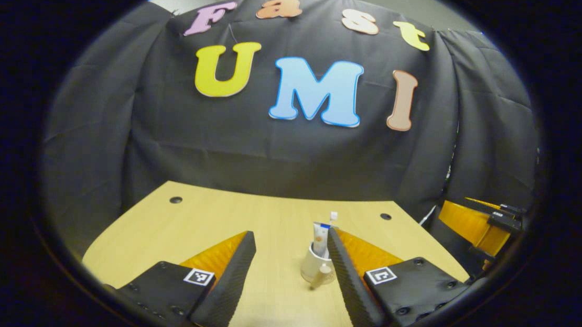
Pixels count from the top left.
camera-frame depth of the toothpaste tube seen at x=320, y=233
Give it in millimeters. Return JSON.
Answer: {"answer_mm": 313}
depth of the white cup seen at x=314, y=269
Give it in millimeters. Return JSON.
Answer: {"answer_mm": 312}
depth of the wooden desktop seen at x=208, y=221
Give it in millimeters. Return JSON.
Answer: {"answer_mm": 527}
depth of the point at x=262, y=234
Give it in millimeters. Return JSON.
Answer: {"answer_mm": 519}
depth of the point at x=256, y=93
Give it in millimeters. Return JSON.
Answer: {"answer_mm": 682}
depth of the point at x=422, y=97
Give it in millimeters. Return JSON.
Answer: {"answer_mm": 634}
